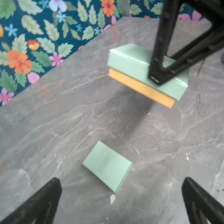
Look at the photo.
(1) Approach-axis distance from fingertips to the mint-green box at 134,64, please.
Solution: about 68 millimeters
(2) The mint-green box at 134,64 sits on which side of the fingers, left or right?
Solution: right
